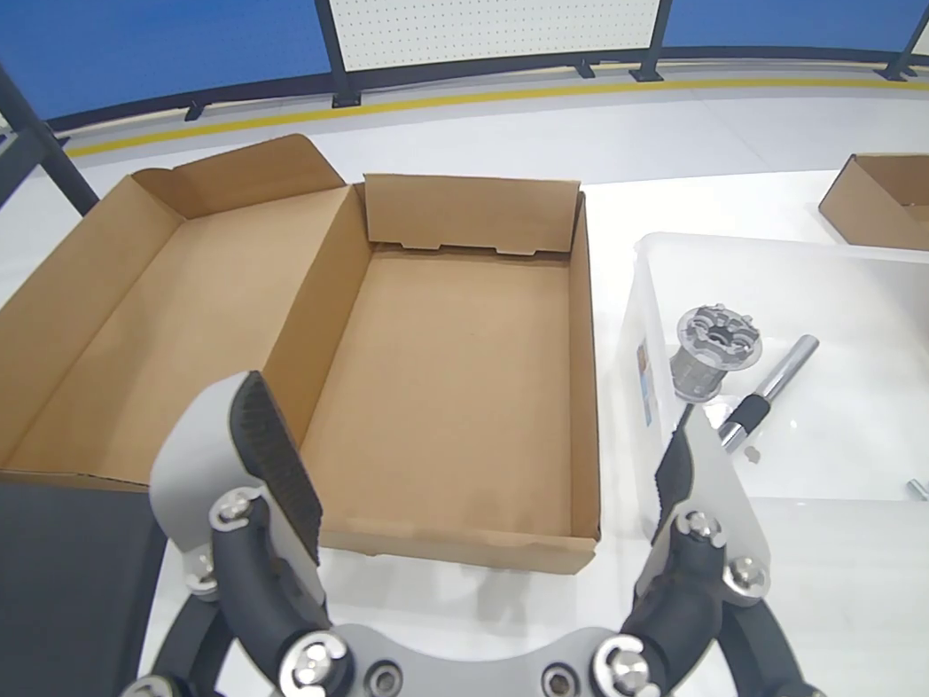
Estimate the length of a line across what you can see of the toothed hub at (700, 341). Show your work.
Real size ~ 5.0 cm
Endpoints: (681, 318), (727, 373)
Size in the image = sqrt((727 - 681)**2 + (373 - 318)**2) = 72 px
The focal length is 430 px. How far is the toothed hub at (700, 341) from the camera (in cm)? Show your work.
Distance = focal length * real size / size in the image = 430 * 5.0 / 72 = 29.9 cm
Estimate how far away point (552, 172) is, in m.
1.367
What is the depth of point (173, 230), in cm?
44.1
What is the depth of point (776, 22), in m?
1.611
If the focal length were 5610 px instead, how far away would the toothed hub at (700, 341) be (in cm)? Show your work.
Distance = focal length * real size / size in the image = 5610 * 5.0 / 72 = 389.6 cm
